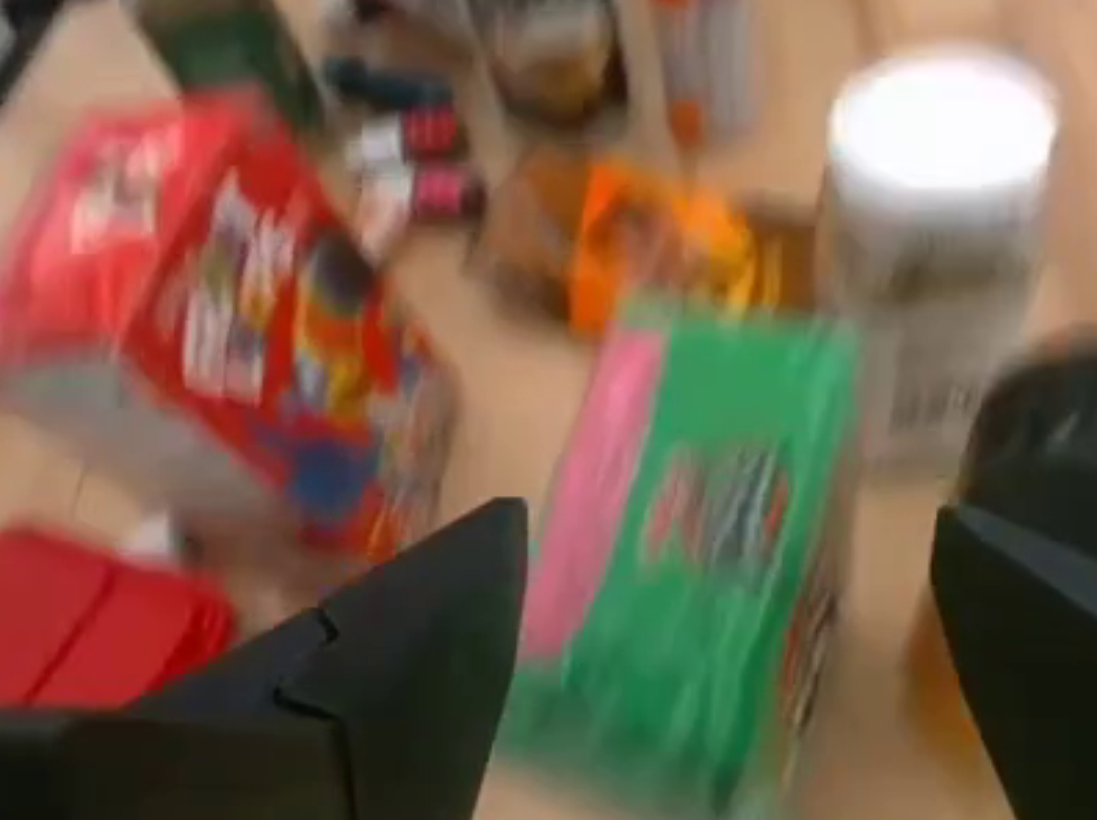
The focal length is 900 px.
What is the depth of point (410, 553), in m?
0.088
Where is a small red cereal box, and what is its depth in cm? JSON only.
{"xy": [183, 321], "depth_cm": 17.2}
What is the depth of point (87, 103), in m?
0.423
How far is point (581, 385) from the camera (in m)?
0.287
